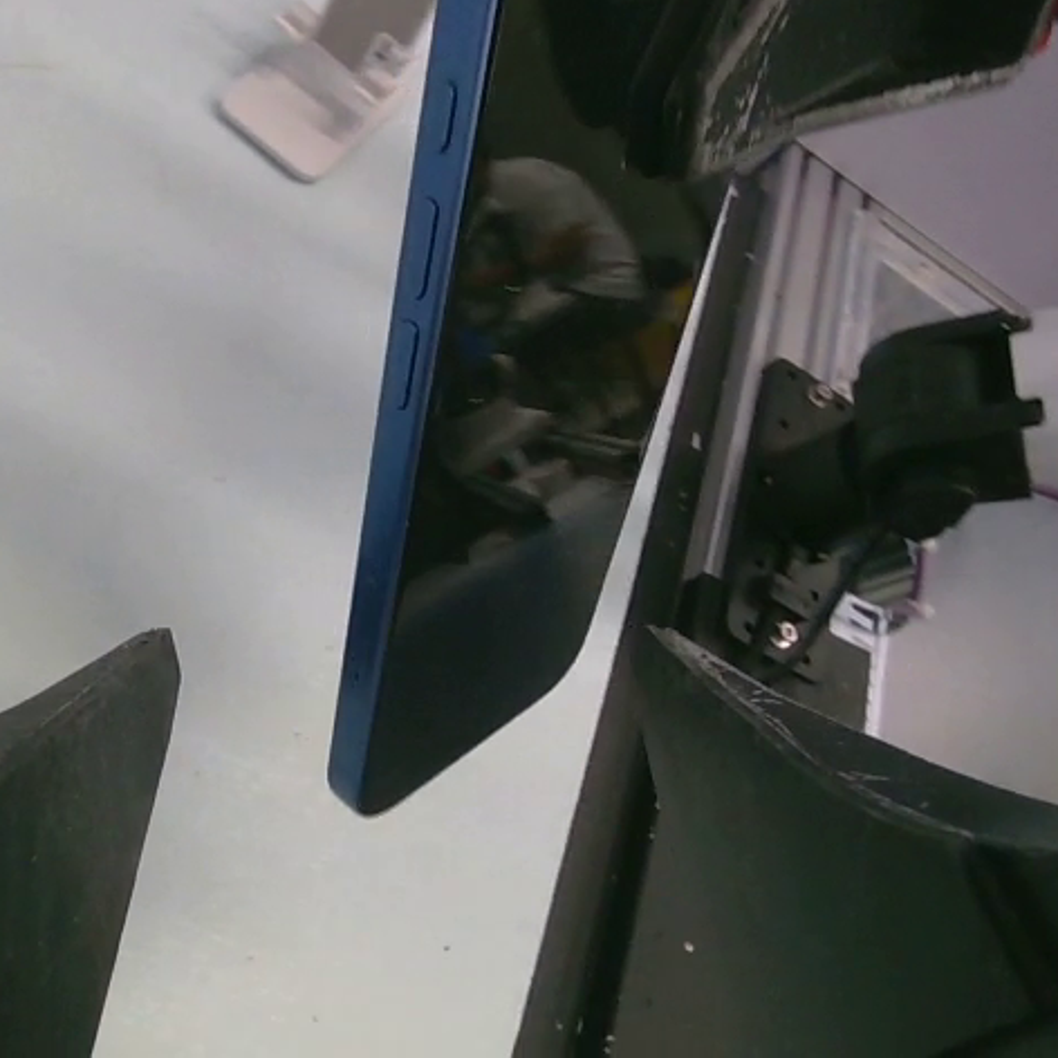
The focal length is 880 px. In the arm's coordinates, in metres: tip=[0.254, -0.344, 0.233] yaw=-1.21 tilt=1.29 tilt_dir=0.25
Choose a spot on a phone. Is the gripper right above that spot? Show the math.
Phone: at (548, 261)
Where the gripper would land: (402, 631)
Error right in the picture ≈ 0.002 m
Error up in the picture ≈ 0.040 m
Picture right, in the arm's axes = (cos(yaw), sin(yaw)) = (cos(-1.21), sin(-1.21)) = (0.353, -0.936)
Picture up, in the arm's axes = (-sin(yaw), cos(yaw)) = (0.936, 0.353)
Move = error right × picture right + error up × picture up = 0.002 × (0.353, -0.936) + 0.040 × (0.936, 0.353) = (0.038, 0.012) m
New position = tip + move = (0.254, -0.344) + (0.038, 0.012) = (0.292, -0.332) m
Distance to move = √(0.038² + 0.012²) = 0.040 m
Lined up (within 0.02 m)? 0.040 ≥ 0.02, so no
